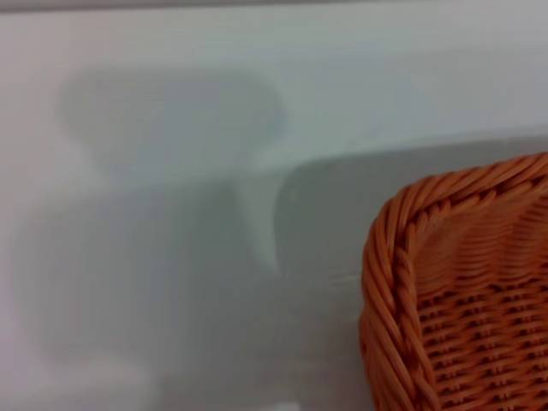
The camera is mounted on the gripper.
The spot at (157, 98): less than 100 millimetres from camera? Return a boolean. false
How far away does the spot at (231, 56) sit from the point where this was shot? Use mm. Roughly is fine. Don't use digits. two hundred seventy-one millimetres
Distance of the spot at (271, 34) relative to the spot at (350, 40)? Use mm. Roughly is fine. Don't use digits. forty-three millimetres
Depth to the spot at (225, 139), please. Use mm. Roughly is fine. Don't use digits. two hundred sixty millimetres
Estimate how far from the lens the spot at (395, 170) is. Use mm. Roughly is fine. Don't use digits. two hundred seventy-one millimetres
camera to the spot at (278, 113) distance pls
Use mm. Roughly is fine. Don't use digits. two hundred sixty-six millimetres
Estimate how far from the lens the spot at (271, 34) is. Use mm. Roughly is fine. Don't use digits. two hundred seventy-eight millimetres
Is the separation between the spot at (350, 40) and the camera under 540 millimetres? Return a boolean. true
